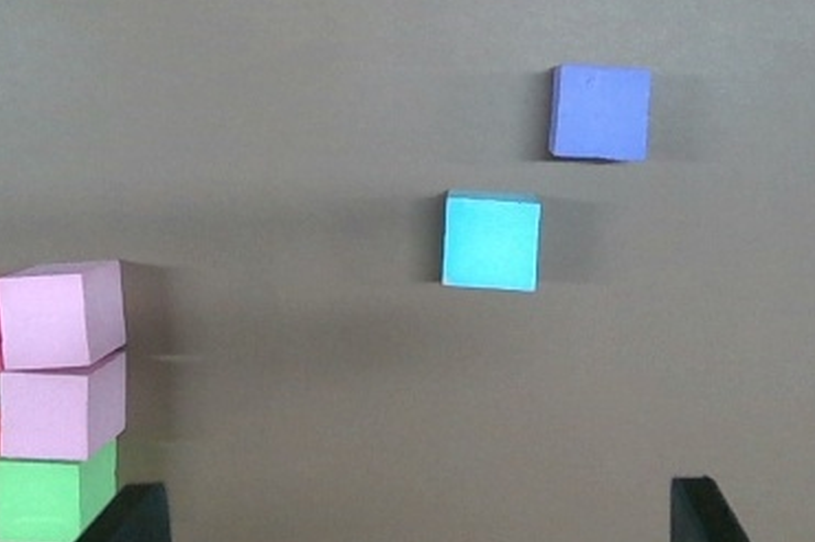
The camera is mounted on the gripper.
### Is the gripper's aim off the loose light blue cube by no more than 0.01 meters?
nope

